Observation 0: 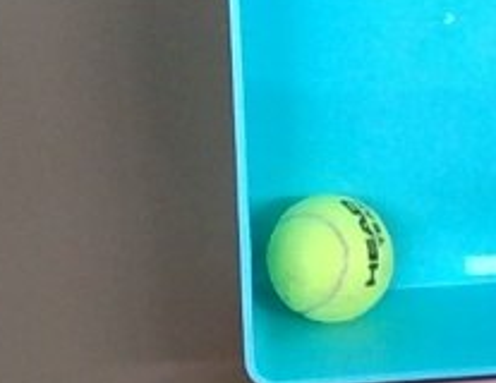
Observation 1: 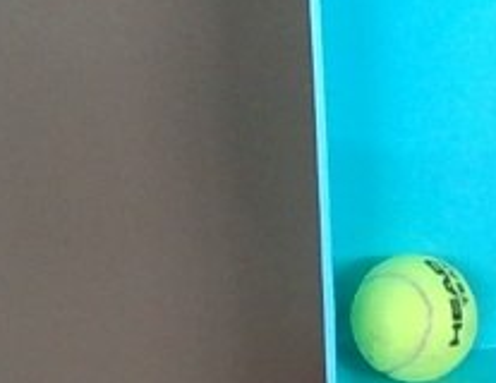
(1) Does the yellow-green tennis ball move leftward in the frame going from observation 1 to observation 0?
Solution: yes
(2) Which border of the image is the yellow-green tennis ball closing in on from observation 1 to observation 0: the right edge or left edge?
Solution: left edge
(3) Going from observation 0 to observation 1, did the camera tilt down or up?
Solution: up
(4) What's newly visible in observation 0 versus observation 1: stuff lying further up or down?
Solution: down
